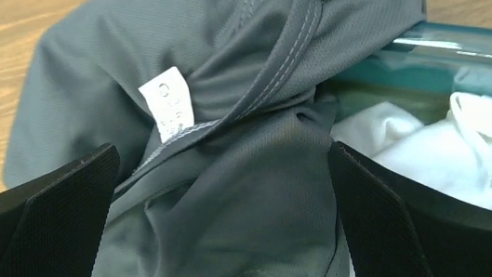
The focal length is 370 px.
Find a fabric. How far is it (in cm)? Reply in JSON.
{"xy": [224, 232], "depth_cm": 15.8}
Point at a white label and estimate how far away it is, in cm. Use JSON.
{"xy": [166, 93], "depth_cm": 16.8}
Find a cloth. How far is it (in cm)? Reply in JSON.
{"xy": [472, 155], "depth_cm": 17.0}
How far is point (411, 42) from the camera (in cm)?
15.3
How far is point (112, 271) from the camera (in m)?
0.17
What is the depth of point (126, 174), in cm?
18.1
